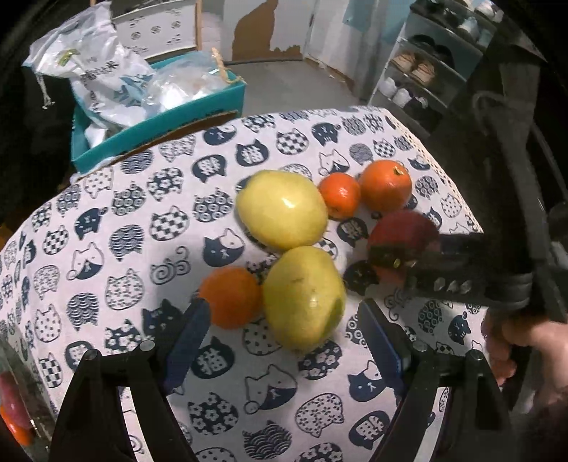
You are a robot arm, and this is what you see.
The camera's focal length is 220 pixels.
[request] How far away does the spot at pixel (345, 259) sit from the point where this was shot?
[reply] About 21.5 cm from the camera.
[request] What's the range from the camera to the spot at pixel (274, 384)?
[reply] About 14.7 cm.
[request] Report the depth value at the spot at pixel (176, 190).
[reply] The camera is 20.7 cm from the spot at pixel (176, 190).
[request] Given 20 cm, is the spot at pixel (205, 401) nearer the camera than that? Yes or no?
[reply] yes
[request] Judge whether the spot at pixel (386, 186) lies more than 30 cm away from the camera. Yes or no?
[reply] no
